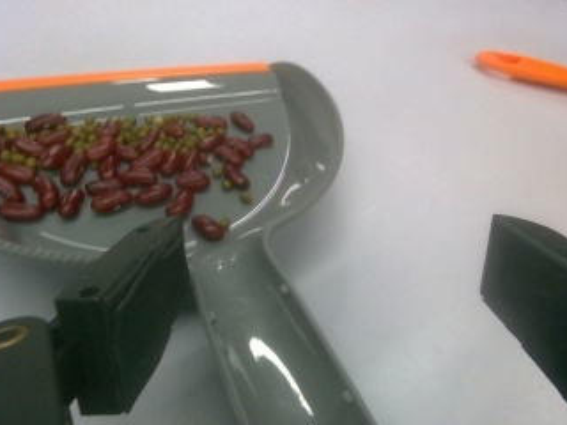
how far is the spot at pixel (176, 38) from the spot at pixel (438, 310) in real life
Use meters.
0.237
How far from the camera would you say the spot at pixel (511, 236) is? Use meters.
0.082
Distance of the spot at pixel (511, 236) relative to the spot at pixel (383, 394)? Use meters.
0.081
